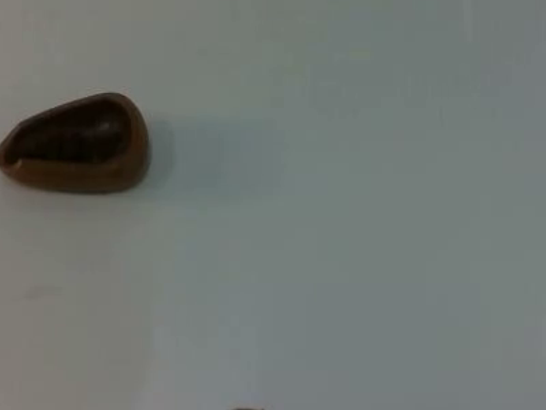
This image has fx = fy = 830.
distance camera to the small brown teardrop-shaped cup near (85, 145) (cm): 53.5
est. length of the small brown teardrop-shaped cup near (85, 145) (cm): 9.1
